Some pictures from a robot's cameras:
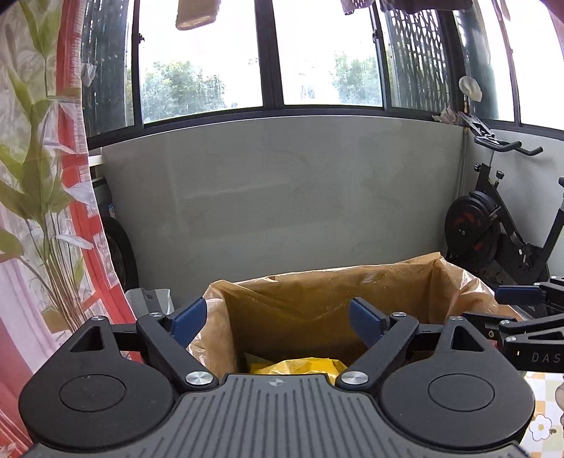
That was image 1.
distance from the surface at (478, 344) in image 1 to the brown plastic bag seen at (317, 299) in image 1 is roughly 9.7 inches
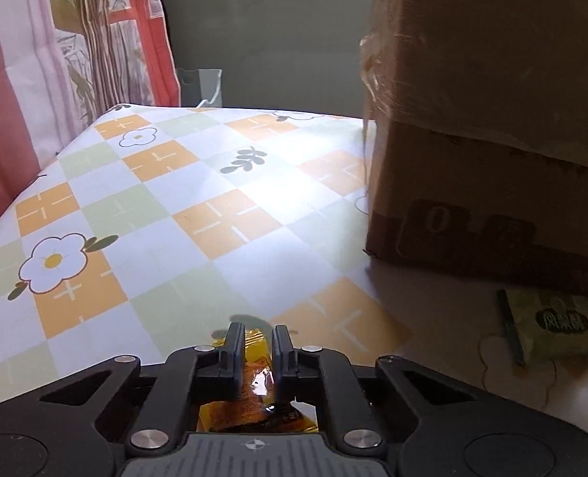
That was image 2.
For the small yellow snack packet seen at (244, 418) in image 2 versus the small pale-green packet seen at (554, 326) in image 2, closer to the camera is the small yellow snack packet.
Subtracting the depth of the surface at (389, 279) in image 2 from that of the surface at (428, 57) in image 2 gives -3.2 inches.
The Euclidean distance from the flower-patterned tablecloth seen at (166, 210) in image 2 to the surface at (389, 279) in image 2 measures 6.3 inches.
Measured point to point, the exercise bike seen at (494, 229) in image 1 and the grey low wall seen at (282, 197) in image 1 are 48.9 inches apart.
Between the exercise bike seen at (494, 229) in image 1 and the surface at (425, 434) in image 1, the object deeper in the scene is the exercise bike seen at (494, 229) in image 1.
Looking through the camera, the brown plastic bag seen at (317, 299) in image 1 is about 12.1 inches away.
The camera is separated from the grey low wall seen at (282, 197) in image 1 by 52.7 inches.
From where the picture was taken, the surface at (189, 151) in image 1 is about 45.6 inches away.
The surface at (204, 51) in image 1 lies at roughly 44.0 inches from the camera.
